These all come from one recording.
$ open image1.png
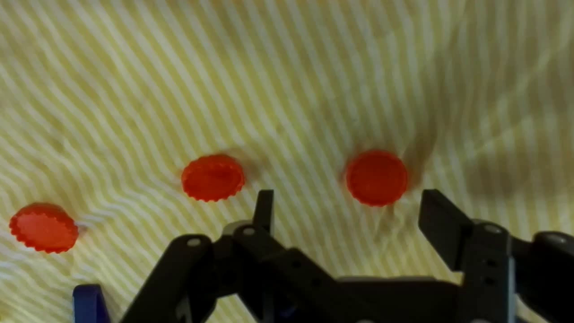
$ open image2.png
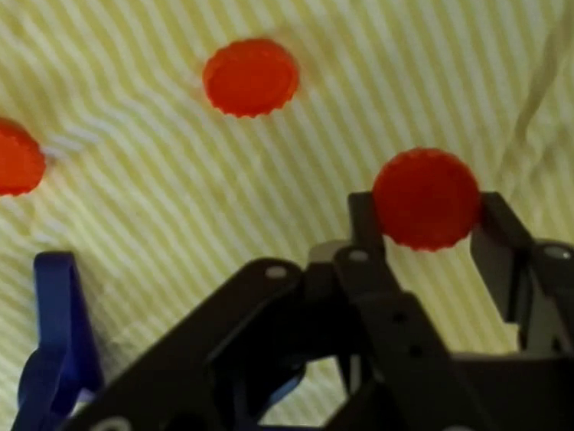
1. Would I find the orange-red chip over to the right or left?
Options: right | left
right
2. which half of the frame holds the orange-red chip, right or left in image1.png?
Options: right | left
right
